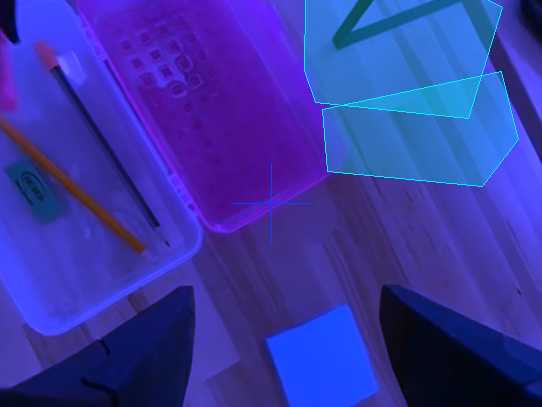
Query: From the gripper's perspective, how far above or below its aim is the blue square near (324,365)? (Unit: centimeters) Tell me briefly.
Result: Looks like 16.9 cm down.
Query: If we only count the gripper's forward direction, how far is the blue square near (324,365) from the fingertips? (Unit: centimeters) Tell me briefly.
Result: Roughly 18.8 cm ahead of the tips.
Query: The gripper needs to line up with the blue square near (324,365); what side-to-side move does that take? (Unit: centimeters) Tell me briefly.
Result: 4.9 cm to the right, approximately.
